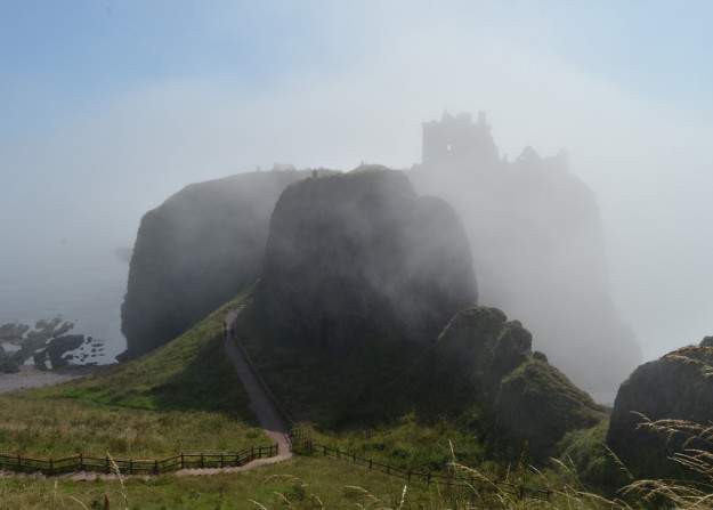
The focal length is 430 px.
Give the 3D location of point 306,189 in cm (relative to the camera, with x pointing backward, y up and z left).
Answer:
(-6066, 919, 710)

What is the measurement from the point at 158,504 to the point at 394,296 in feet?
116

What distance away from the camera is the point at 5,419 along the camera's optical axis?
30.0m

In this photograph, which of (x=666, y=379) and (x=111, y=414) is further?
(x=111, y=414)

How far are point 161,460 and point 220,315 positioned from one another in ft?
151

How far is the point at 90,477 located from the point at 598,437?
23809mm

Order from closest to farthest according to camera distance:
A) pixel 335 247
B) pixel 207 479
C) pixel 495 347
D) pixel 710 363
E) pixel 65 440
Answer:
pixel 710 363 < pixel 207 479 < pixel 65 440 < pixel 495 347 < pixel 335 247

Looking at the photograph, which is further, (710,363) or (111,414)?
(111,414)

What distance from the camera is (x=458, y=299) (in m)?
47.5

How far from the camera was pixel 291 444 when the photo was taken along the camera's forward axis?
29891mm

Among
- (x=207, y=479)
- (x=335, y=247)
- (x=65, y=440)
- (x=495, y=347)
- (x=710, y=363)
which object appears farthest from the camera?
(x=335, y=247)

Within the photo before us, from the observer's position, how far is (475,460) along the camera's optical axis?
25.3 meters

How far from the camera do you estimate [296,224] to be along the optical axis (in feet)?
198

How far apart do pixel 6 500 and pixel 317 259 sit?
44.9m

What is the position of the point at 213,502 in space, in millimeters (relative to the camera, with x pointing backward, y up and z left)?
(-16812, -9702, 5589)

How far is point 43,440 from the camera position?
2298cm

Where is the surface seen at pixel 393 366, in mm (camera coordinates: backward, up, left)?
(-43062, -11223, -3665)

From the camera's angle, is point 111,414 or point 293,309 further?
point 293,309

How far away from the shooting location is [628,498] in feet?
54.3

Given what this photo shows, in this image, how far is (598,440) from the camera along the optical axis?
21141 mm

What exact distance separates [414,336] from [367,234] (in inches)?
558

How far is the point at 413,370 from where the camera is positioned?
38.0 m

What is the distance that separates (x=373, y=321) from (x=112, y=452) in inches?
1204
